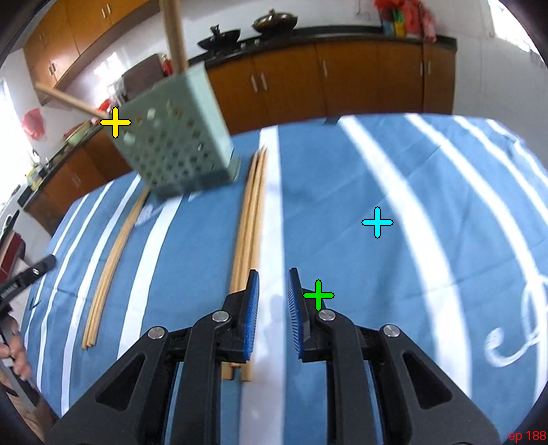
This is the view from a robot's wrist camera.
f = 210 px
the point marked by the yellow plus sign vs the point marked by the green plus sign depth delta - 0.075 m
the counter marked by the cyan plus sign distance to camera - 0.166 m
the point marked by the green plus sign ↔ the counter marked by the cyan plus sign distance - 0.105 m
